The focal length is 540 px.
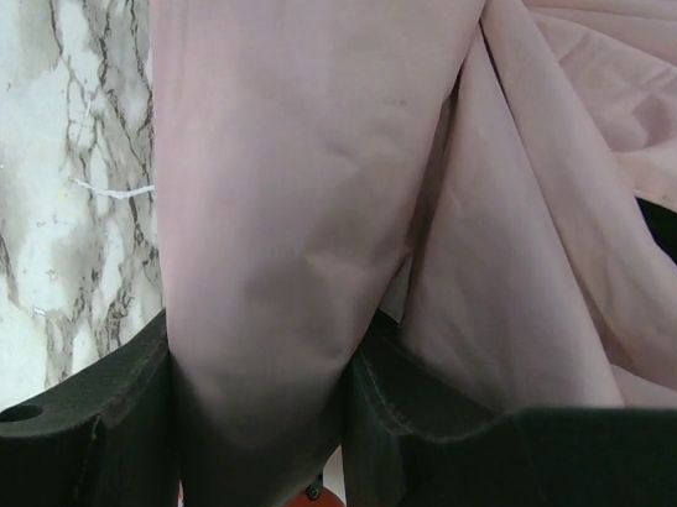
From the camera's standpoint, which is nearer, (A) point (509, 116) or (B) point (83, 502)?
(B) point (83, 502)

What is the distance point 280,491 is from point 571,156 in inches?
3.45

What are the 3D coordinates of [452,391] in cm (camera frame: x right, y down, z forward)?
(1.8, 2.2, 8.6)

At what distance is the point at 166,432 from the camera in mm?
95

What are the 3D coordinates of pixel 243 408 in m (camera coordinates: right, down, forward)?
(-0.018, 0.029, 0.100)

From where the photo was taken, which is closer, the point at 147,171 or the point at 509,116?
the point at 509,116

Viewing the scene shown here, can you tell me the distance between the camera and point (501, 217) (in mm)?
98

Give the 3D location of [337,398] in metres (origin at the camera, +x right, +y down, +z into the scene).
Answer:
(0.000, 0.029, 0.108)

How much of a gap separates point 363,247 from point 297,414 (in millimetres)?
35

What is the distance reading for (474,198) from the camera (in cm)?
10.0

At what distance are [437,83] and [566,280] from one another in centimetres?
4.1

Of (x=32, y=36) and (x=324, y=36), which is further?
(x=32, y=36)

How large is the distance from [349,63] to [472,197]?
3.3cm

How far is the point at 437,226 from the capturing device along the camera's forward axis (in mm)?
104

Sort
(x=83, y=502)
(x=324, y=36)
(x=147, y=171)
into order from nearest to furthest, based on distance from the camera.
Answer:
(x=83, y=502) → (x=324, y=36) → (x=147, y=171)

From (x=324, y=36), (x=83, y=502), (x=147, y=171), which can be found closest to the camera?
(x=83, y=502)

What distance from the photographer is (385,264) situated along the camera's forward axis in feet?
0.344

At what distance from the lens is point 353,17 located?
8.7 centimetres

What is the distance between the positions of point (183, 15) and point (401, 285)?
6.6cm

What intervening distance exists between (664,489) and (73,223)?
19.8 cm

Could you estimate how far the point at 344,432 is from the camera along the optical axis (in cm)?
10.3

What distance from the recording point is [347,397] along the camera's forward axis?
9.9 centimetres

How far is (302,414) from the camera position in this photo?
4.10 inches
